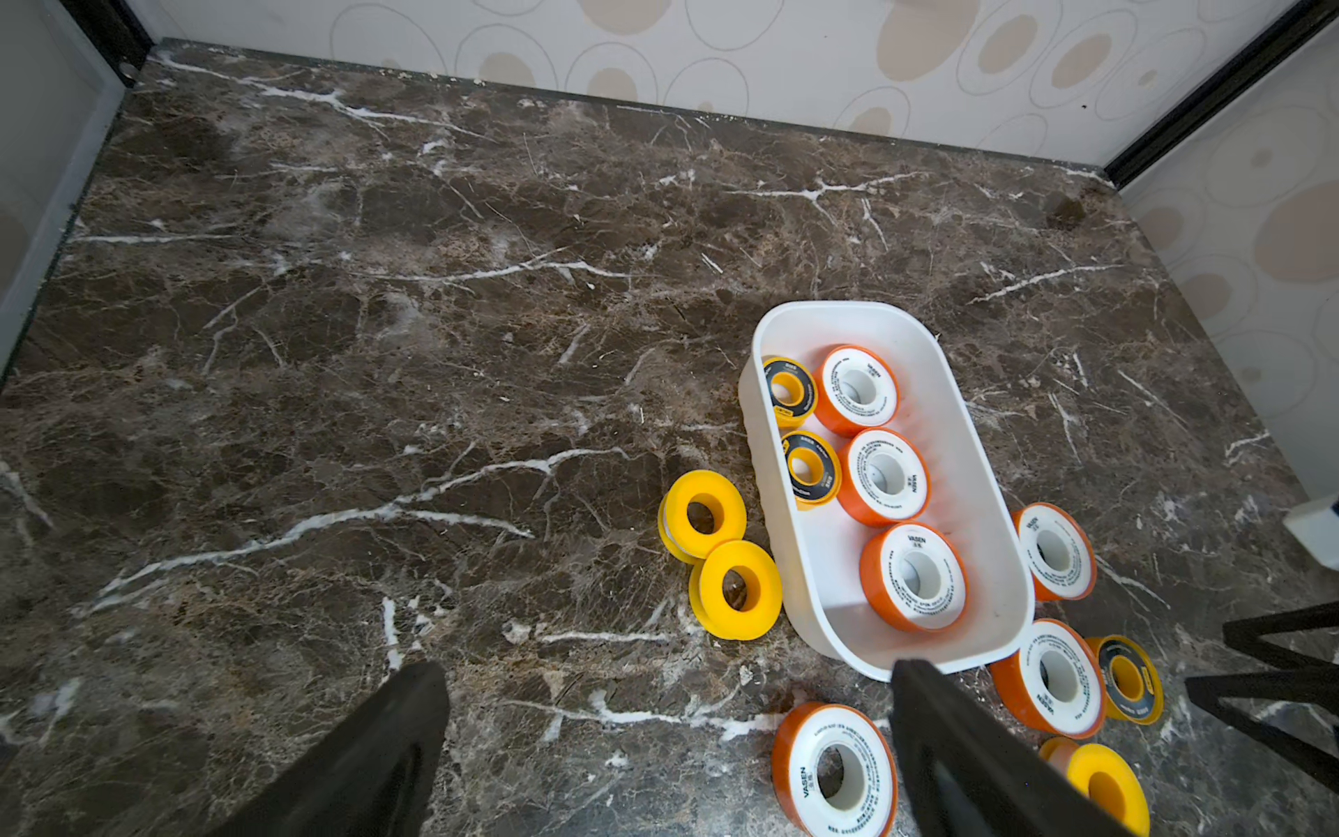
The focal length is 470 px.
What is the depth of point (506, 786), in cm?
26.3
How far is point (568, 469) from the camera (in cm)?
33.8
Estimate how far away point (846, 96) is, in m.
0.569
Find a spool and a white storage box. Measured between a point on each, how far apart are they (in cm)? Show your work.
Spool: at (1048, 681), depth ≈ 34.9 cm
White storage box: at (820, 538), depth ≈ 35.8 cm
Offset across the image ≈ 19.4 cm
Depth offset = 35.8 - 34.9 = 0.9 cm
Straight-line distance = sqrt(offset across the image^2 + depth offset^2) = sqrt(19.4^2 + 0.9^2) = 19.4 cm
